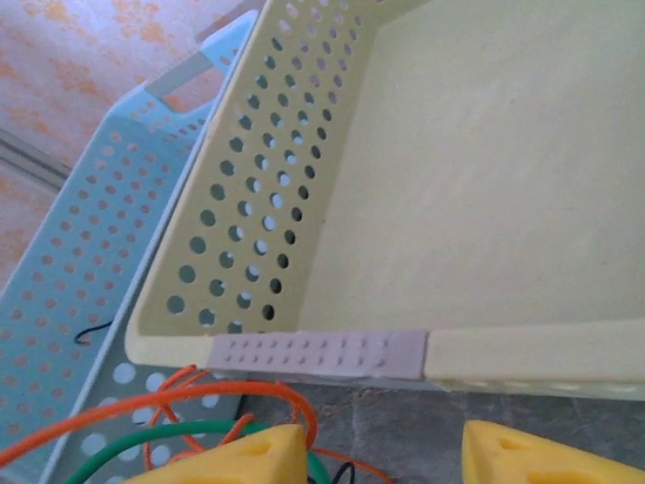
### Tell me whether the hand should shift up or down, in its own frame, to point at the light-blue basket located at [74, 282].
down

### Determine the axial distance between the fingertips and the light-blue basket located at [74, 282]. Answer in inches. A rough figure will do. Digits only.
10

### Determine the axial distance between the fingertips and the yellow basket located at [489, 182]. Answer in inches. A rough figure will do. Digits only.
6

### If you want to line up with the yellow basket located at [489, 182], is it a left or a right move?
right

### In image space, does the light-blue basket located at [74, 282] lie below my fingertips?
no

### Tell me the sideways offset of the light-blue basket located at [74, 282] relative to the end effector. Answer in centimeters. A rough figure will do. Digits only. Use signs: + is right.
-24

